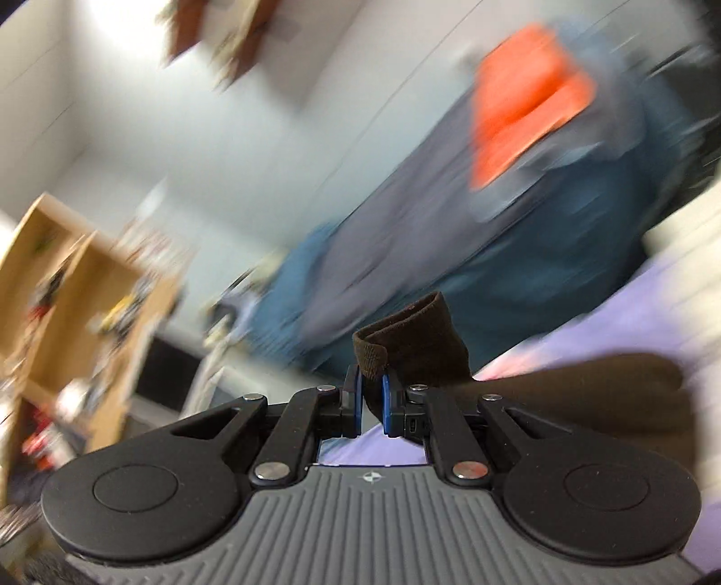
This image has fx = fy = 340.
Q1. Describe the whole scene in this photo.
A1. A black gripper with blue-edged fingertips is at a piece of dark brown knitted fabric lying on a pale lavender surface. Behind it, out of focus, are blue and grey fabric with a bright orange item on top, and a pale wall. Wooden shelves holding assorted items are on the left, and the view is tilted.

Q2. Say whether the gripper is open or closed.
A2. Nearly closed

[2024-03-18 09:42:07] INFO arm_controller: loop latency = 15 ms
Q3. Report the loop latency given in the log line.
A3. The loop latency is 15 ms.

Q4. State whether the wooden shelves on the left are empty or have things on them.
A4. The wooden shelves have various things on them.

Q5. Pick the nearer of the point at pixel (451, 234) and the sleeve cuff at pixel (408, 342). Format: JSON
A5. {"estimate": "sleeve cuff"}

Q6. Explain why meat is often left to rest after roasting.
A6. Resting lets the juices settle back through the meat, so less is lost when it is carved.

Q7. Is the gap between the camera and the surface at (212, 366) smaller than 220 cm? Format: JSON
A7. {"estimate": true}

